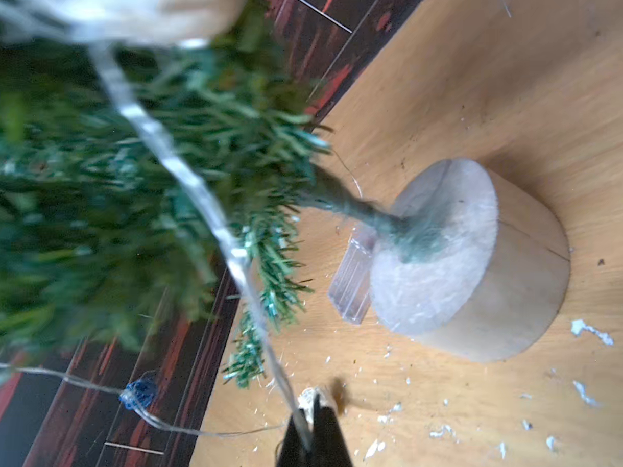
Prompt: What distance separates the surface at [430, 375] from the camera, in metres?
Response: Around 0.214 metres

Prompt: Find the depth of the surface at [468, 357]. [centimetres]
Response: Around 18.1 centimetres

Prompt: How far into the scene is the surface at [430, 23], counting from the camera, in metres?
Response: Around 0.394 metres

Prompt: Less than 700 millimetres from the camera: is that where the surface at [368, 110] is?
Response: Yep

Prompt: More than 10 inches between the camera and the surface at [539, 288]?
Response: Nope

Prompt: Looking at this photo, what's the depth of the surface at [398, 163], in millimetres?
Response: Around 344 millimetres

